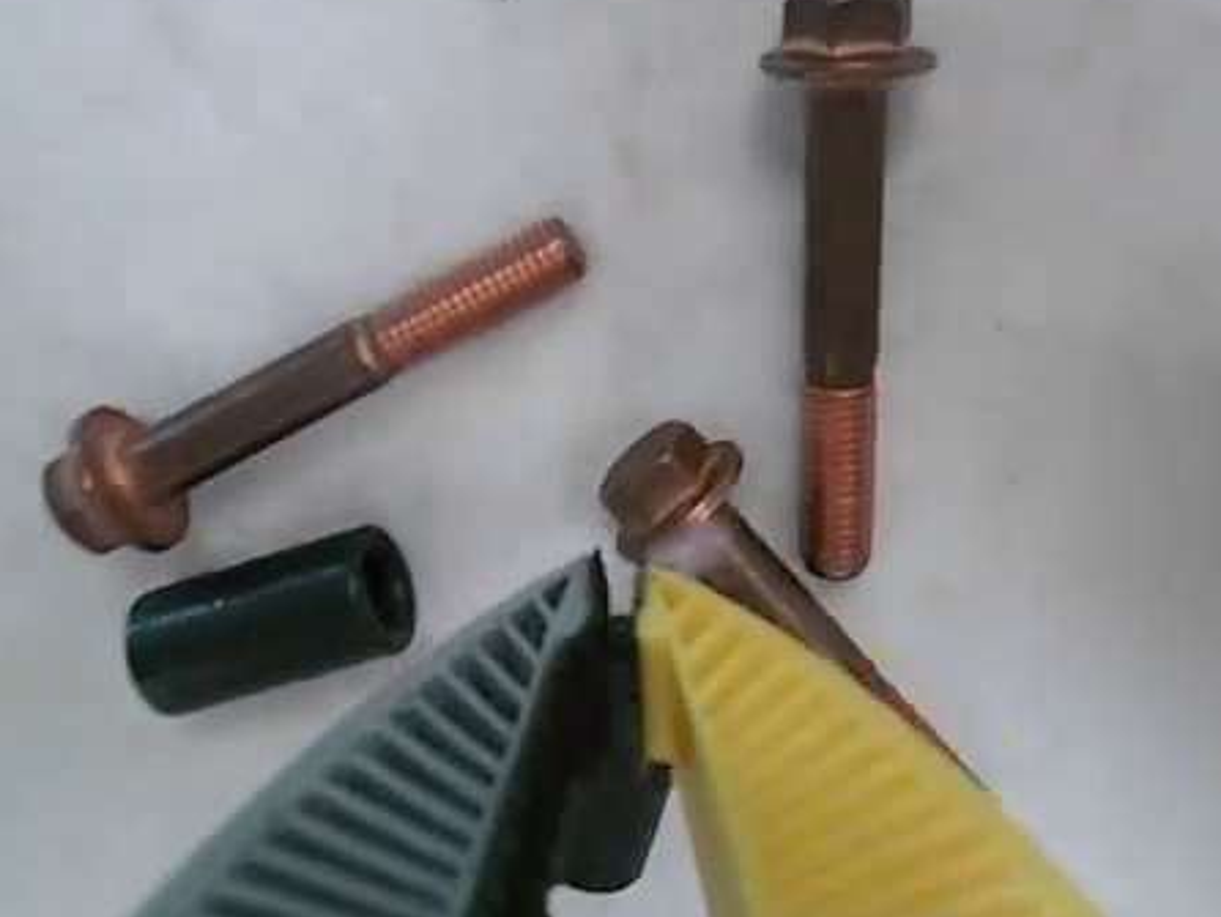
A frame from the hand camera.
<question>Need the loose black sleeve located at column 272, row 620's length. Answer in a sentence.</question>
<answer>It measures roughly 4.1 cm.</answer>
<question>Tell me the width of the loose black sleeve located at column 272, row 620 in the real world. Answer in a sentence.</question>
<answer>I'd estimate 1.8 cm.</answer>
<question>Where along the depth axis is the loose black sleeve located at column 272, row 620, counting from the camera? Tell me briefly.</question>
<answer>17.1 cm from the camera.</answer>
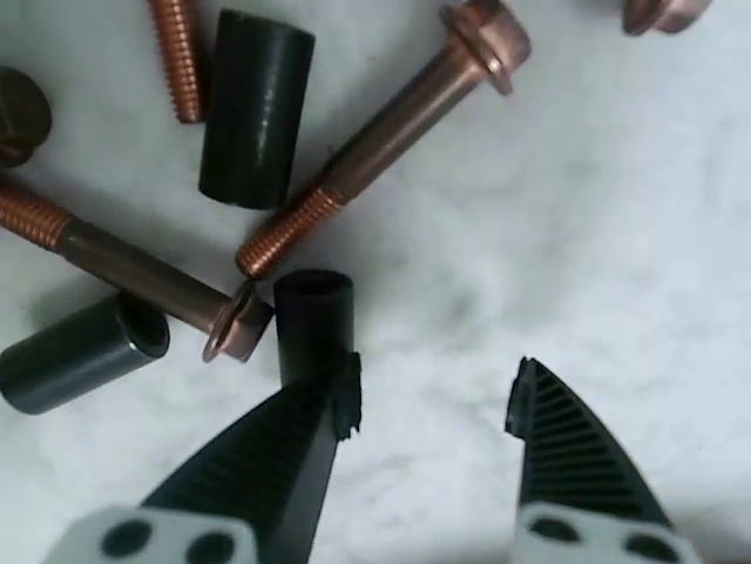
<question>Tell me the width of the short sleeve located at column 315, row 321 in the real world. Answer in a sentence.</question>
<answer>I'd estimate 1.7 cm.</answer>
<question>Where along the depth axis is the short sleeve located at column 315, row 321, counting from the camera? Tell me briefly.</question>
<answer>11.4 cm from the camera.</answer>
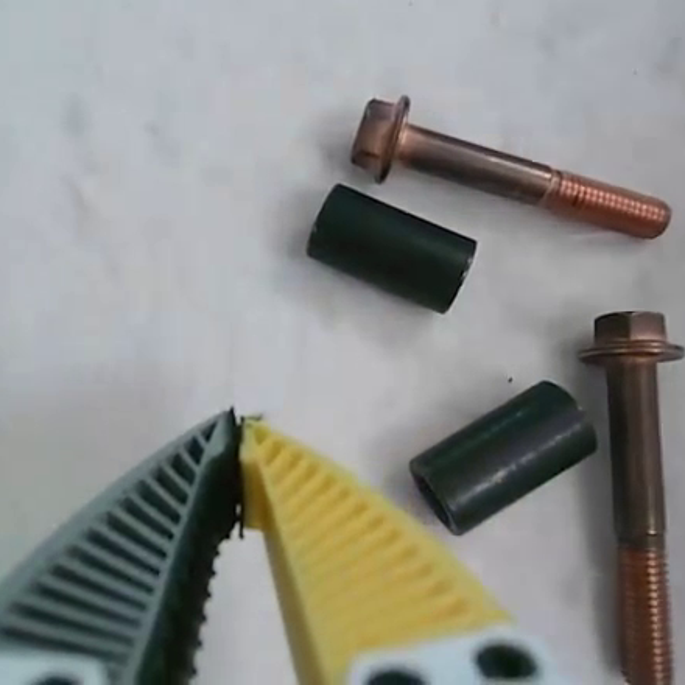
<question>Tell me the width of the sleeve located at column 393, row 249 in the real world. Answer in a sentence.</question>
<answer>I'd estimate 1.7 cm.</answer>
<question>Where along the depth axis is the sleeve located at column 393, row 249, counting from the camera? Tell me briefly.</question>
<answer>15.3 cm from the camera.</answer>
